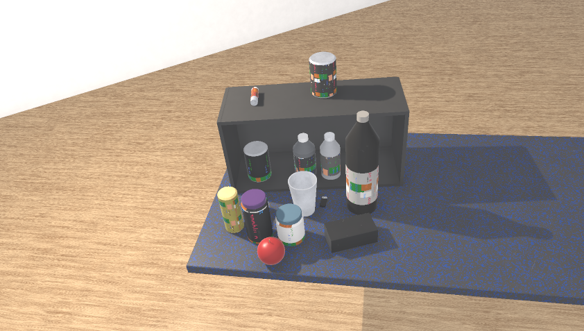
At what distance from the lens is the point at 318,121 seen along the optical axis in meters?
1.494

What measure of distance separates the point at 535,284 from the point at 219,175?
186.5 centimetres

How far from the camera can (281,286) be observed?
205.1 cm

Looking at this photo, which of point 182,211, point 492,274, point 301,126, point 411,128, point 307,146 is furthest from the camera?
point 411,128

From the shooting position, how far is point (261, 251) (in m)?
1.190

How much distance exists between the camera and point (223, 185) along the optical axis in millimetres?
1482

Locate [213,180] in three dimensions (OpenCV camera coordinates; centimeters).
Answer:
(-44.2, 8.6, 264.6)

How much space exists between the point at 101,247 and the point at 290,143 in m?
1.300

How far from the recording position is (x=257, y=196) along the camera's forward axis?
1213mm

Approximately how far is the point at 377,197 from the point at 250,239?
0.392 metres

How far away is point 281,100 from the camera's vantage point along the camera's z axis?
4.404 ft

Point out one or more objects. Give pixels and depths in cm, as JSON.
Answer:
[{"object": "can", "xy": [323, 74], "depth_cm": 127.9}, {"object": "bottle", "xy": [330, 157], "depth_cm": 139.0}, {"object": "box", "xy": [350, 232], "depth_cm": 122.1}]

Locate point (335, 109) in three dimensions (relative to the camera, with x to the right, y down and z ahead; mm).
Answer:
(118, -151, 1280)

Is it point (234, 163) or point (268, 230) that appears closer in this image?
point (268, 230)

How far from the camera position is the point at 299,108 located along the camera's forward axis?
130.1 cm

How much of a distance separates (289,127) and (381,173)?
1.060ft

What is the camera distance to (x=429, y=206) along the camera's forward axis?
133.6 centimetres

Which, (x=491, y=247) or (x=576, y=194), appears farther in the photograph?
(x=576, y=194)
